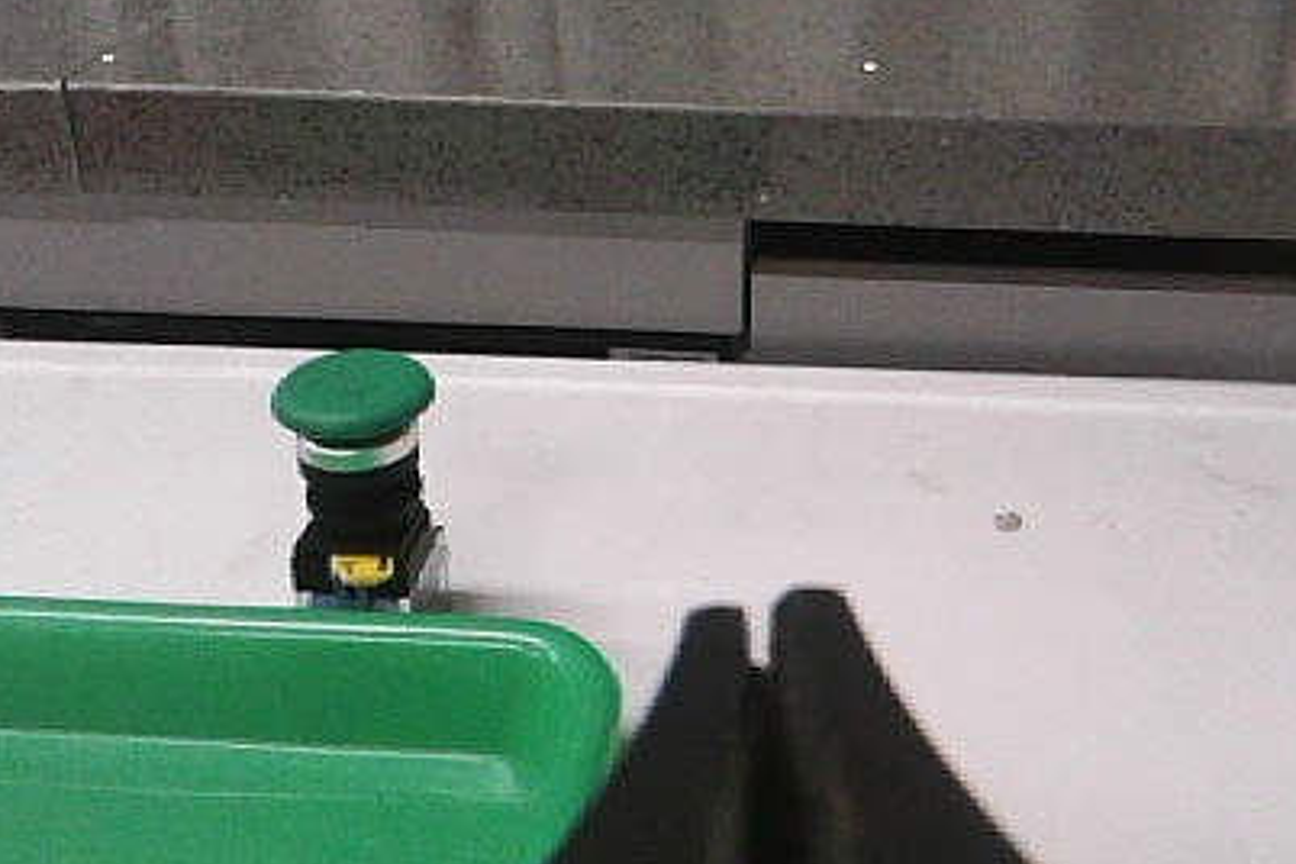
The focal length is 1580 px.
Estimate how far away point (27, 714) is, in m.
0.382
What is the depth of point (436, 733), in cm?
37.7
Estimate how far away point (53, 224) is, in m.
0.555
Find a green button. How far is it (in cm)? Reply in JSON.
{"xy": [356, 394], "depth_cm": 38.1}
